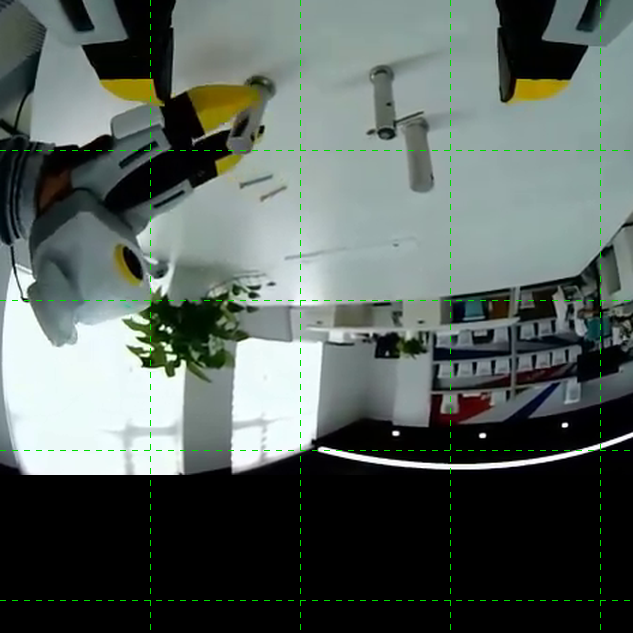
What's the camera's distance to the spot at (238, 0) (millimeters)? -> Roughly 133 mm from the viewpoint.
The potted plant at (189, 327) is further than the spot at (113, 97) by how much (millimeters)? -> Close to 562 mm.
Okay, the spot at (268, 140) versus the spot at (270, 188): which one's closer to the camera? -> I'd say the spot at (268, 140).
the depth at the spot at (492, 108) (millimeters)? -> About 192 mm.
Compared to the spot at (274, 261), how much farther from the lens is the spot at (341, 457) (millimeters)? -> Roughly 3018 mm farther from the camera.
